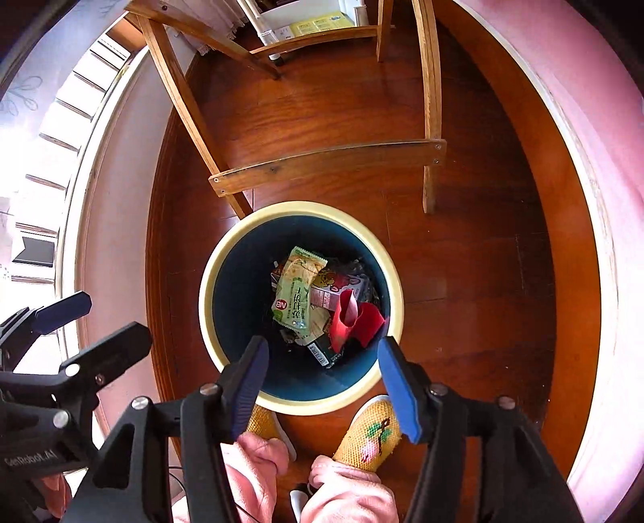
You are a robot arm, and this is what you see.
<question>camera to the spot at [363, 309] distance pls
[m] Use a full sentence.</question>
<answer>The spot at [363, 309] has a depth from the camera of 0.323 m.</answer>
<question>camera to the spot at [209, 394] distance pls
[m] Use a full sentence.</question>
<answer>The spot at [209, 394] has a depth from the camera of 0.072 m.</answer>
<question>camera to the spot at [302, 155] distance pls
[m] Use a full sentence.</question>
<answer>The spot at [302, 155] has a depth from the camera of 0.354 m.</answer>
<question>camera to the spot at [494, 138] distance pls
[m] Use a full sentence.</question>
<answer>The spot at [494, 138] has a depth from the camera of 0.425 m.</answer>
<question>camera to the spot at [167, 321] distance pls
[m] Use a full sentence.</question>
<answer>The spot at [167, 321] has a depth from the camera of 0.582 m.</answer>
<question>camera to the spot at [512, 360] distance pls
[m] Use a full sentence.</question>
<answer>The spot at [512, 360] has a depth from the camera of 0.395 m.</answer>
